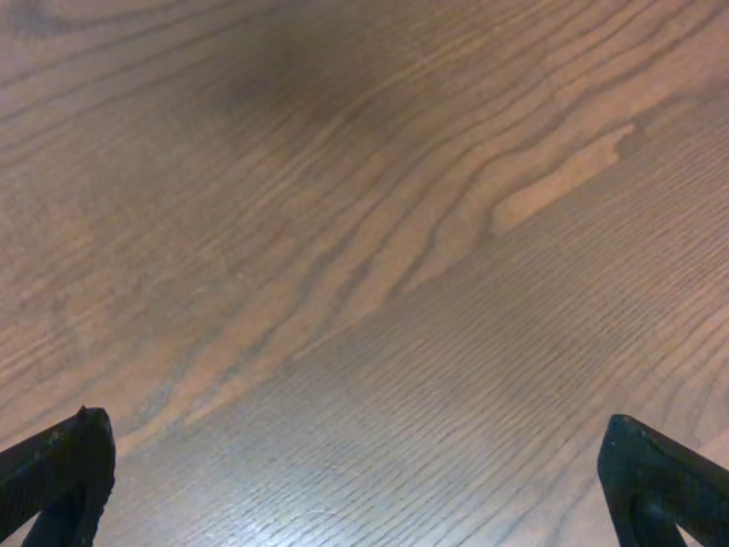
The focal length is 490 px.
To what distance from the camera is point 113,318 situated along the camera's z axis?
291mm

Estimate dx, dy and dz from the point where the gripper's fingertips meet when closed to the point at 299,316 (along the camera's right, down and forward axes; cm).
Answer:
(-3.7, -0.8, 20.5)

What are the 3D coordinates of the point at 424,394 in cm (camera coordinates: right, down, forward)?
(3.6, 7.4, 30.2)

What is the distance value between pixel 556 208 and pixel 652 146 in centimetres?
8.1

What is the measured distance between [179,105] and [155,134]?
24 mm

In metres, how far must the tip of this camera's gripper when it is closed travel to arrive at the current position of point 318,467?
0.215

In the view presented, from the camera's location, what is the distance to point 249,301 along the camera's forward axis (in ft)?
0.979

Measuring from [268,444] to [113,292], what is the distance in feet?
0.426

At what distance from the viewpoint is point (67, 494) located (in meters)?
0.082

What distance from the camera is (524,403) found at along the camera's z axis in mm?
306

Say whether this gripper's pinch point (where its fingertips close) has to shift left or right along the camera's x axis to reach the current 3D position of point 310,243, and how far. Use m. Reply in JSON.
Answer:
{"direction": "left", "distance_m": 0.032}

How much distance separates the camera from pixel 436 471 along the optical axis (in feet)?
0.977

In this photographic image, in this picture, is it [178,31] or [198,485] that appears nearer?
[198,485]

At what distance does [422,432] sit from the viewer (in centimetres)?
29.9

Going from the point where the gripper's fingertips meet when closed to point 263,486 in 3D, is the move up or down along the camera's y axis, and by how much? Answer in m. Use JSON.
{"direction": "down", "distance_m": 0.091}

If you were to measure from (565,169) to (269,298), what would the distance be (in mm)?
208

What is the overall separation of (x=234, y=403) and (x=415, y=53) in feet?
0.818

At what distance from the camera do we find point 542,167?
1.057ft

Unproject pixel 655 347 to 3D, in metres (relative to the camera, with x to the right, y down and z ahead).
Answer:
(0.186, 0.047, 0.317)

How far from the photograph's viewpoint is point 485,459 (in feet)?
0.987

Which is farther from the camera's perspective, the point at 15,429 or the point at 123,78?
the point at 123,78

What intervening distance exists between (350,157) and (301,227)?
0.054m

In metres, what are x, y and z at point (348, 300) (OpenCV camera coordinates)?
(-0.010, 0.016, 0.303)

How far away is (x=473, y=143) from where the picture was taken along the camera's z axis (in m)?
0.320
